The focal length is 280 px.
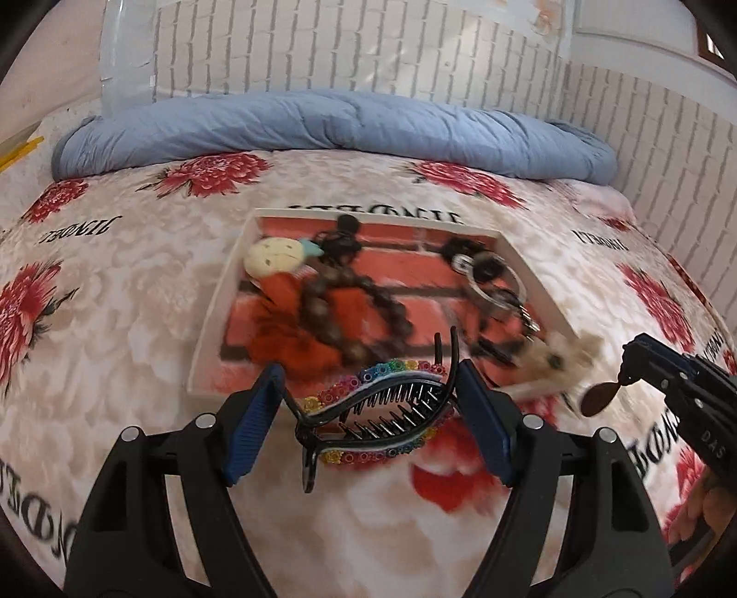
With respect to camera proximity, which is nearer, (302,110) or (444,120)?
(302,110)

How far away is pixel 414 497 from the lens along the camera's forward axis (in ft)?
0.472

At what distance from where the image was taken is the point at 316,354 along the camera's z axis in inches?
7.15

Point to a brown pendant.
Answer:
(598, 399)

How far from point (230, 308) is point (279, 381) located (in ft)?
0.511

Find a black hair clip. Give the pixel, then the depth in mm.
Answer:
[376, 406], 107 mm

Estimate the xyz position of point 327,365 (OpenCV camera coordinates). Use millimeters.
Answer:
(-27, 47, 179)

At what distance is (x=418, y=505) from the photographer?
0.459 feet

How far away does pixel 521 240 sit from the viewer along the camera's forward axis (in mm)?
416

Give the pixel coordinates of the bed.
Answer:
[115,285]

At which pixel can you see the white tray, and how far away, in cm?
(216,313), 19.7 cm

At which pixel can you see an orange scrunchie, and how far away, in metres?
(295,331), 0.191 metres

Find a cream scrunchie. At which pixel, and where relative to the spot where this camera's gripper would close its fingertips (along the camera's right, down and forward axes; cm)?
(559, 356), offset (15.4, 1.7, 5.8)

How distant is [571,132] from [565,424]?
3.732 feet

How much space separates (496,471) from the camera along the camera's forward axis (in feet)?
0.216

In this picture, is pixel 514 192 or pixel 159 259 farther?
pixel 514 192

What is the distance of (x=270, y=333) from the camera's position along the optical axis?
190mm

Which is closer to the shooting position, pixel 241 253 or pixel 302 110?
pixel 241 253

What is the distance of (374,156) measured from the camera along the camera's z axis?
25.79 inches

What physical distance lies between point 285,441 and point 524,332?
0.227 metres

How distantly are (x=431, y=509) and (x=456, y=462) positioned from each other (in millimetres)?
39

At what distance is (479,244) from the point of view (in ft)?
1.165

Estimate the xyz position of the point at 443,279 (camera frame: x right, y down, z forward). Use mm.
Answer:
(84, -15, 312)
